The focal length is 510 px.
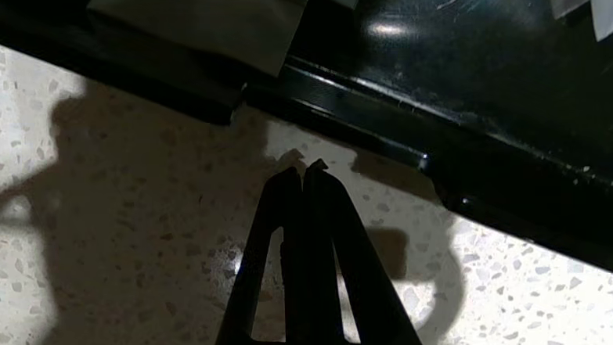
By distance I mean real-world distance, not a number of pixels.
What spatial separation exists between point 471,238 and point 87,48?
0.12m

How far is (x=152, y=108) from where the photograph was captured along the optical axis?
0.450ft

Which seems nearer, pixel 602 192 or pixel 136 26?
pixel 136 26

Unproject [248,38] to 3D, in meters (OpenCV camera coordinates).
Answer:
(-0.012, -0.026, 0.102)

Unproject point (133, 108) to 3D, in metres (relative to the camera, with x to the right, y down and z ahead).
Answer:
(-0.047, -0.018, 0.137)

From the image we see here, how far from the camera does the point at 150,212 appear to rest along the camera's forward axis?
150 millimetres

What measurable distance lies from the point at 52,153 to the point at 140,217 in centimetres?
3.1

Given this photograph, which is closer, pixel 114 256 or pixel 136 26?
pixel 136 26

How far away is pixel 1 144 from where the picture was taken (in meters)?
0.14

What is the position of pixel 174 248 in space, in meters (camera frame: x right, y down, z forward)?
(-0.041, 0.024, 0.155)

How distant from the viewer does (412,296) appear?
6.56 inches

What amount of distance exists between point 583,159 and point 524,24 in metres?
0.04

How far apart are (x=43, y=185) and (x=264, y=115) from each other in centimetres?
6.9

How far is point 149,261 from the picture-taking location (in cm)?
15.6

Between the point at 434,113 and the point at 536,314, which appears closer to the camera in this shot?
the point at 434,113

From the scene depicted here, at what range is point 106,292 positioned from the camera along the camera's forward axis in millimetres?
160

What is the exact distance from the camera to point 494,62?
0.13m

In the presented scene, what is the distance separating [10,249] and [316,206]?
0.10 meters

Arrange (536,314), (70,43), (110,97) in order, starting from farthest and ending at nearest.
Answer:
(536,314) > (110,97) > (70,43)

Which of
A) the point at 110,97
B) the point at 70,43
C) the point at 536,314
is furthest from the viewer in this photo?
the point at 536,314

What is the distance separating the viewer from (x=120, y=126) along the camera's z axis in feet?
0.46

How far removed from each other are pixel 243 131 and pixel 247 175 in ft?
0.04

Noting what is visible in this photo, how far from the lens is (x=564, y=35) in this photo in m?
0.13
